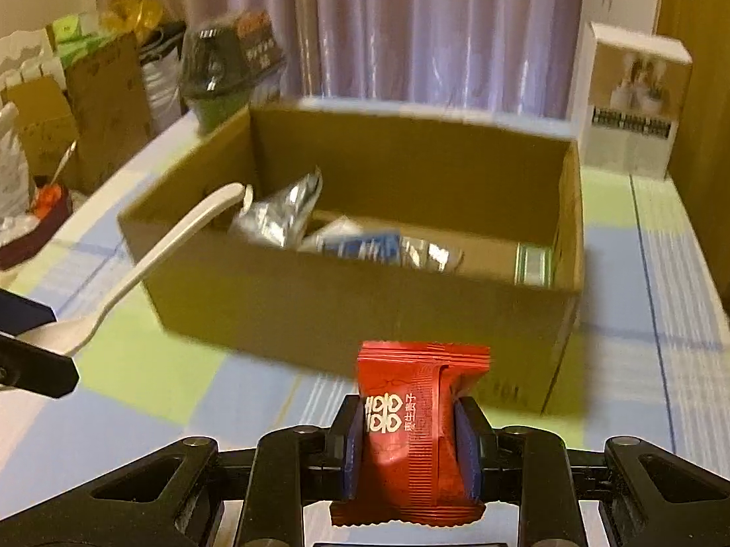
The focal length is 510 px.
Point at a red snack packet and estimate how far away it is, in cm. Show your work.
Position in the image: (412, 386)
Edges: (407, 521), (412, 343)
Size in the image = √((412 − 407)² + (521 − 343)²) = 178 px
Real size ≈ 4.5 cm
Depth = focal length × real size ÷ size in the image = 510 × 4.5 ÷ 178 = 12.9 cm
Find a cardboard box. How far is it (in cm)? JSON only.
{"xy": [486, 189], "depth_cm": 44.7}
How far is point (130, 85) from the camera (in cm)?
121.0
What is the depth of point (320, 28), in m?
1.41
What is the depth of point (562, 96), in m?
1.38
